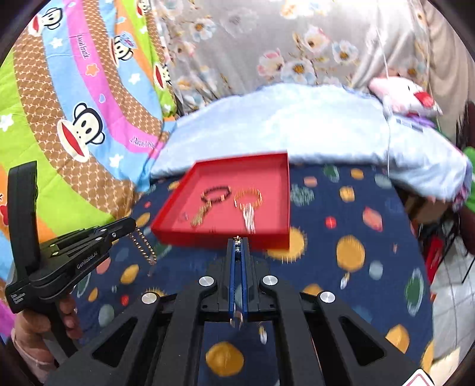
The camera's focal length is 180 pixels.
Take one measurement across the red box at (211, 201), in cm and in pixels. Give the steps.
Actual size ≈ 24.8 cm
Opposite edges: (166, 201), (289, 201)
Apparent size = 289 - 166 = 123 px
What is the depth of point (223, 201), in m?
0.393
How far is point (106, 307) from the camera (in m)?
0.230
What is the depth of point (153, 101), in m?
0.729
